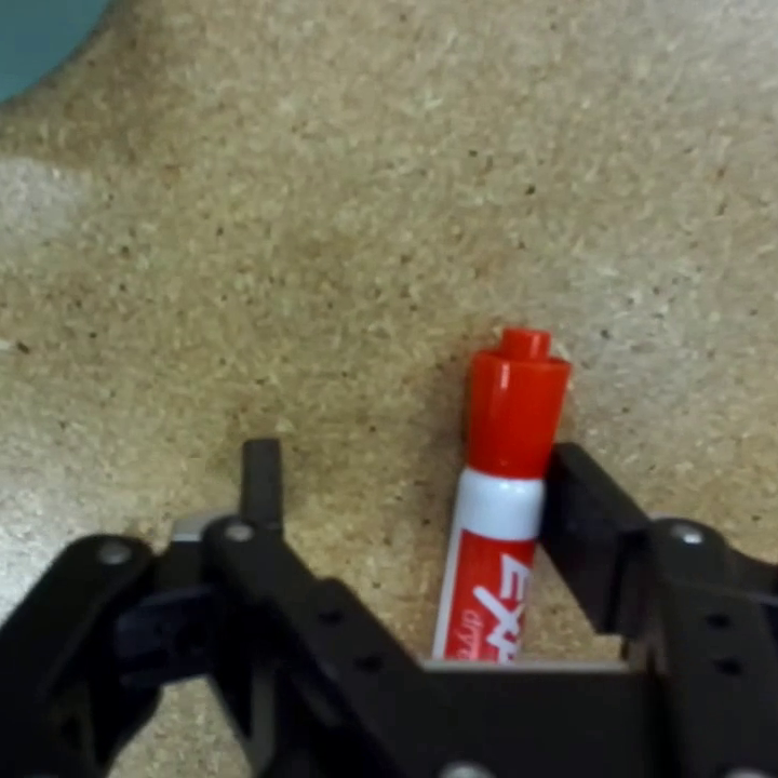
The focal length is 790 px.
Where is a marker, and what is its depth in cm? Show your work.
Position in the image: (517, 387)
Edge pixels: (458, 490), (542, 502)
Size in the image = sqrt((542 - 458)^2 + (502 - 490)^2) = 85 px
True size ≈ 1.6 cm
Distance from the camera = focal length * true size / size in the image = 790 * 1.6 / 85 = 14.9 cm
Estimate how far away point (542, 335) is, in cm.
15.0
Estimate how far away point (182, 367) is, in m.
0.16
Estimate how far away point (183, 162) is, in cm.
15.0
